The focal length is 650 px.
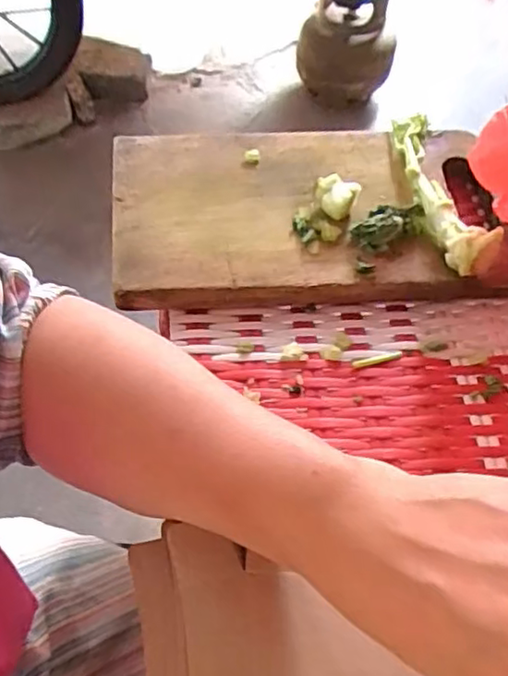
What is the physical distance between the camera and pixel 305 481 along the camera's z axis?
0.246 m

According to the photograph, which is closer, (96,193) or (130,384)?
(130,384)

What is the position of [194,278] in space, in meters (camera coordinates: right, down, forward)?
(-0.036, -0.035, 0.390)

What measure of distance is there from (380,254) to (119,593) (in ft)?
1.052

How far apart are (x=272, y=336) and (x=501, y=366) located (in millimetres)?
135

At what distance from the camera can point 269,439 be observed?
261mm

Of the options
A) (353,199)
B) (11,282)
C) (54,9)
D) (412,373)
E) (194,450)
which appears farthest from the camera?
(54,9)

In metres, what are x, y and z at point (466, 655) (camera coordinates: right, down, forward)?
(0.067, 0.101, 0.208)

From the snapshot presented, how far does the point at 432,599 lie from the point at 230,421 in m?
0.101

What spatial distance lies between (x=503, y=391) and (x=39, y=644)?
0.334m

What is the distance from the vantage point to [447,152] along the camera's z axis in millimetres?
475

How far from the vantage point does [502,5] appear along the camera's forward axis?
225.9cm

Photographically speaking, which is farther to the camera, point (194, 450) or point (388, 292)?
point (388, 292)

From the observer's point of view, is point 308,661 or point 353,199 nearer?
point 308,661

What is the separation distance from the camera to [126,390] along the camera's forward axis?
29.2cm

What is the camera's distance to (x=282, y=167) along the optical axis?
1.494 ft

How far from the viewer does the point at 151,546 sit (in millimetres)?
304

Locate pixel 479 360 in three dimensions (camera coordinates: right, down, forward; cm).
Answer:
(13.2, 1.4, 39.4)

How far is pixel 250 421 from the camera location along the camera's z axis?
0.271m

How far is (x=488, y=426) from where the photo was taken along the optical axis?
0.367 metres

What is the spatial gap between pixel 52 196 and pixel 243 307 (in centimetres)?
125.7

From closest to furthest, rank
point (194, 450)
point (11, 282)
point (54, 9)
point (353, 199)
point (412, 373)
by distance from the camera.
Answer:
point (194, 450) < point (11, 282) < point (412, 373) < point (353, 199) < point (54, 9)

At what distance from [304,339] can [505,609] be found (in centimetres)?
20.9
